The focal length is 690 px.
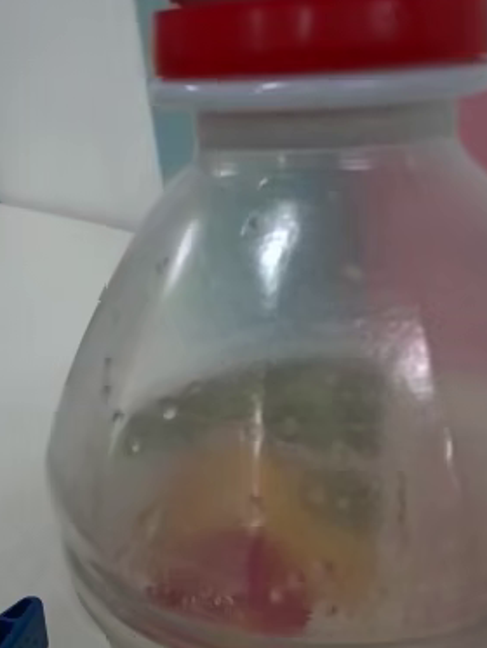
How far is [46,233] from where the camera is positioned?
80.3cm

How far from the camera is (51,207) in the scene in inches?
35.09

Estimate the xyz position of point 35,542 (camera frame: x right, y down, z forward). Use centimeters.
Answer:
(-9.0, 9.5, 29.2)

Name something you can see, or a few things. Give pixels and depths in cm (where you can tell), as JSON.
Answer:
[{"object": "light blue bin", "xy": [176, 139], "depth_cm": 43.7}, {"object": "bottle", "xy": [340, 551]}]

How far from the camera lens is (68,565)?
0.852 feet

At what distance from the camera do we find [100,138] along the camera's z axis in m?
0.78

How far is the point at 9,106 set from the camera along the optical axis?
2.883ft

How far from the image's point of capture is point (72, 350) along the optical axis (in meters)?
0.49

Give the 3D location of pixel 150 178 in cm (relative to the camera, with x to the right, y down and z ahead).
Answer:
(-9.5, -14.8, 74.0)

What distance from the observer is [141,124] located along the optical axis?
723mm

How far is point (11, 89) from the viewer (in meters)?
0.86
